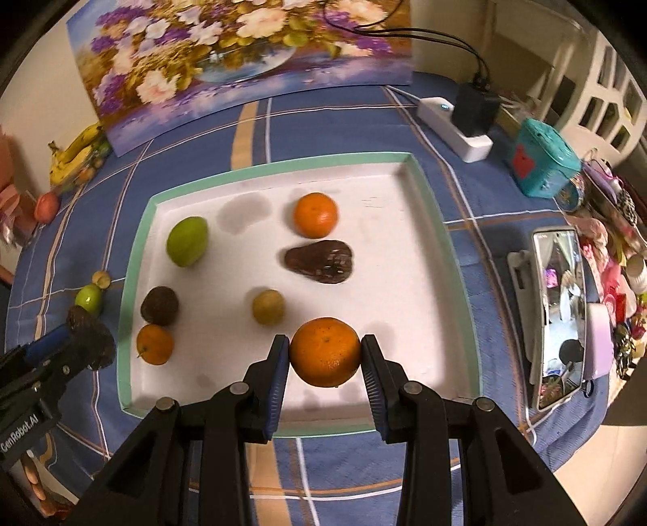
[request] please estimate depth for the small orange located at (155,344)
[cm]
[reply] The small orange located at (155,344) appears at a camera distance of 16.5 centimetres.
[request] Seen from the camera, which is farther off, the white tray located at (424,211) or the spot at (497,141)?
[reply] Of the white tray located at (424,211) and the spot at (497,141), the one with the larger depth is the spot at (497,141).
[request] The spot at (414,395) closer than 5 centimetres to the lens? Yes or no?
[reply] No
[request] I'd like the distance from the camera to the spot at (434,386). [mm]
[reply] The z-distance from the camera to the spot at (434,386) is 165 millimetres.
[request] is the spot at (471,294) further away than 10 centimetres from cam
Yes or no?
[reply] Yes
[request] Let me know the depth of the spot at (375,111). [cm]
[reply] The spot at (375,111) lies at roughly 29.3 centimetres from the camera.
